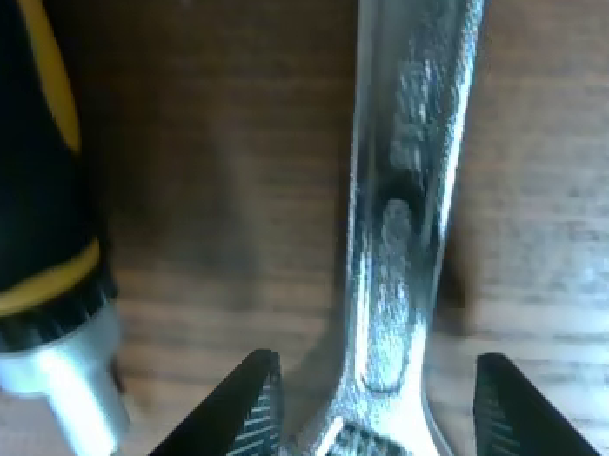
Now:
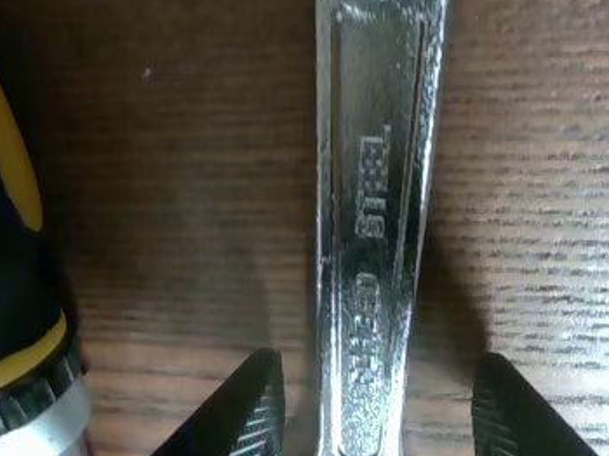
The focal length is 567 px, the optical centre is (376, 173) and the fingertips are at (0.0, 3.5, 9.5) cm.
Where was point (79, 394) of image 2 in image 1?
[109, 319]
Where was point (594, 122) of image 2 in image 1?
out of view
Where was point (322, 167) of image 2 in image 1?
[359, 96]
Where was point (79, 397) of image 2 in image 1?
[109, 322]
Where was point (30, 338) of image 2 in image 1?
[64, 255]
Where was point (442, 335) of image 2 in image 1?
[469, 268]
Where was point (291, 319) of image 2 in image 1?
[319, 250]
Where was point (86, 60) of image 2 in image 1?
out of view
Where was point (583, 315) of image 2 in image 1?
[608, 252]
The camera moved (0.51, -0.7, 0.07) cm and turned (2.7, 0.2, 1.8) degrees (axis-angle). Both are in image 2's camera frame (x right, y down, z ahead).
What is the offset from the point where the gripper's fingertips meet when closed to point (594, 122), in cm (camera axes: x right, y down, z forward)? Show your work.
Same point in image 1: out of view, so can't triangulate
Depth by eye ~ 8.3 cm
Right of the camera = (x - centre x) * depth / focal length = (594 - 376) * 8.3 / 567 = 3.2 cm
Down from the camera = (y - centre y) * depth / focal length = (122 - 173) * 8.3 / 567 = -0.7 cm
Offset = (right, down, depth) - fingertips = (3.2, -0.7, 8.3) - (0.0, 3.5, 9.5) = (3.2, -4.2, -1.2) cm
Would the fingertips close on that exact spot? no
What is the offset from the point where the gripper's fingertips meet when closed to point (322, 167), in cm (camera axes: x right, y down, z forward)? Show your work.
Same point in image 1: (359, 96)
Lens distortion: small
With the camera's turn undone = (359, 96) rotated by (-2.7, -0.2, -1.8) degrees = (355, 124)
Disparity in y = 124 - 167 = -43 px
Pixels from centre = 124 - 173 = -49 px
Depth = (focal length * move down - pixels from centre * move ahead) / disparity = (567 * (-0.7) - (-49) * 0.07) / (-43) = (-396.9 - (-3.43)) / (-43) = -393.47 / (-43) = 9.2 cm
Right of the camera = (x - centre x) * depth / focal length = (322 - 376) * 9.2 / 567 = -0.9 cm
Down from the camera = (y - centre y) * depth / focal length = (167 - 173) * 9.2 / 567 = -0.1 cm
Offset = (right, down, depth) - fingertips = (-0.9, -0.1, 9.2) - (0.0, 3.5, 9.5) = (-0.9, -3.6, -0.3) cm
Would the fingertips close on that exact spot? no
